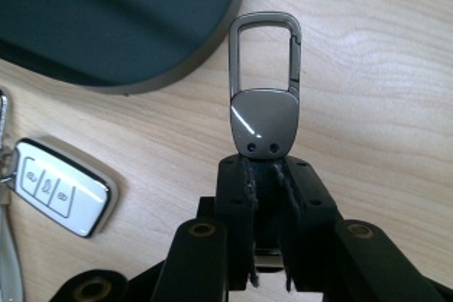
Measure the width of the key fob @ (65, 188) from the image.
Answer: 3.8 centimeters
What's the depth to the key fob @ (65, 188)?
Answer: 18.5 centimeters
